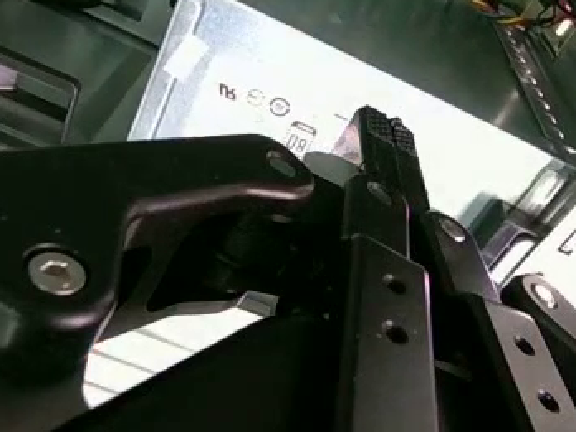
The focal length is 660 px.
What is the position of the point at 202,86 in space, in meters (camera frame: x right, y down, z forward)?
(-0.027, -0.041, 0.210)

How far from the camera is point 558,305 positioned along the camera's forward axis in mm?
114

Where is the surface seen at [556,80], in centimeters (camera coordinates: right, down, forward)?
(11.8, -6.0, 27.7)

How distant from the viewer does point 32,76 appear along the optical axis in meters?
0.218

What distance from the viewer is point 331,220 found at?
117mm

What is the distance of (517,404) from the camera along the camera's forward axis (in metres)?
0.079

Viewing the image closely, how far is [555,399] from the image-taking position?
0.083 metres

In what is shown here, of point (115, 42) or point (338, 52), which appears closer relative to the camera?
point (338, 52)

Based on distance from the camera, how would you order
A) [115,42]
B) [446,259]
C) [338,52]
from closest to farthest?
[446,259]
[338,52]
[115,42]

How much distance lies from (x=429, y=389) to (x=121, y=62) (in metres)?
0.293

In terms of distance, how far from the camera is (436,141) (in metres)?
0.212

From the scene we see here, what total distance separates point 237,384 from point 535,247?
0.541 ft

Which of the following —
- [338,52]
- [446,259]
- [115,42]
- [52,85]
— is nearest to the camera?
[446,259]

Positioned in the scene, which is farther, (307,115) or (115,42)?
(115,42)

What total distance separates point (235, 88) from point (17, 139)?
0.260 ft

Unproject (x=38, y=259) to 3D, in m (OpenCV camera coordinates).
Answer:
(-0.027, 0.005, 0.074)

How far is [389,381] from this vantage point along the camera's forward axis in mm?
74

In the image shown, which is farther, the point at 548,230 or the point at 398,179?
the point at 548,230

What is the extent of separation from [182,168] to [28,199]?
0.026m

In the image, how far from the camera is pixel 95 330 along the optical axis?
0.072 m

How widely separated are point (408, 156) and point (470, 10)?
190 millimetres

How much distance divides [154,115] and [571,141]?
0.479 feet

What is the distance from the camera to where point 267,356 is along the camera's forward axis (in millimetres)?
84
